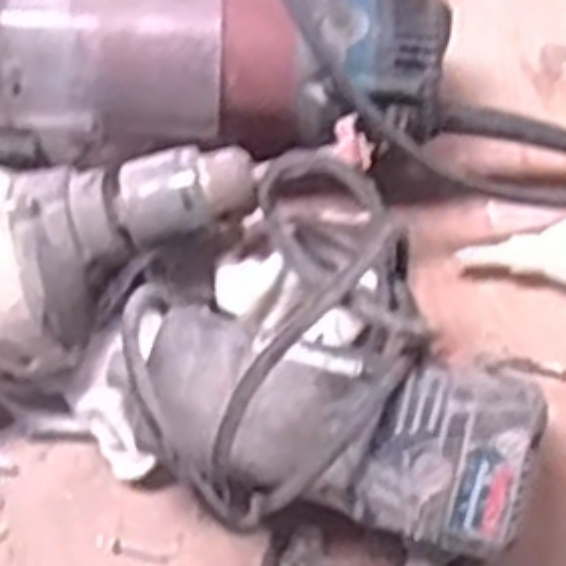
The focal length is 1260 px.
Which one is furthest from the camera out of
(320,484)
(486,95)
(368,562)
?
(486,95)

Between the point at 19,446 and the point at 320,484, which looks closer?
the point at 320,484

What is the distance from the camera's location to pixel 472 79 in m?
0.61

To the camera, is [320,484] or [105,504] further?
[105,504]

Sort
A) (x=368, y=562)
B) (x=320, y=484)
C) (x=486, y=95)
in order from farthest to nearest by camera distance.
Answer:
1. (x=486, y=95)
2. (x=368, y=562)
3. (x=320, y=484)

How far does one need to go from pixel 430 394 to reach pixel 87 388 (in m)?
0.16

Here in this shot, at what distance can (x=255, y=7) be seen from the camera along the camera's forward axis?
0.55m

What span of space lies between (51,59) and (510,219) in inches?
8.88

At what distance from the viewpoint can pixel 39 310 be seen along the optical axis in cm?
52.0

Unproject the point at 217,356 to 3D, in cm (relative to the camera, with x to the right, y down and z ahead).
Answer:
(-2.6, 3.0, 50.8)

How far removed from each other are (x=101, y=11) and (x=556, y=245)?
23.2 centimetres

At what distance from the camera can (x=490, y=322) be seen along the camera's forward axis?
0.58m

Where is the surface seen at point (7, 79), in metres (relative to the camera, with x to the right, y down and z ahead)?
(-0.120, -0.089, 0.543)

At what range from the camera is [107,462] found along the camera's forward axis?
56.3 centimetres

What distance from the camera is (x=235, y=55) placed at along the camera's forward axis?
1.775 ft

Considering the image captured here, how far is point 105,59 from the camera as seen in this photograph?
0.53 meters

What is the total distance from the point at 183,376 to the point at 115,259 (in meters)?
0.07

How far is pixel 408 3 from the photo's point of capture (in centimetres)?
55.0

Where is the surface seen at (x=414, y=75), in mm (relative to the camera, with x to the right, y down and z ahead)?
(56, -89, 538)

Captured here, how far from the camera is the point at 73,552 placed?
0.56 meters

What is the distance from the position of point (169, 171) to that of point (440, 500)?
0.18 metres

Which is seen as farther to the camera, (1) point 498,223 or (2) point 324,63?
(1) point 498,223

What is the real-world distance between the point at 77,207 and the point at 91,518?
0.14 meters
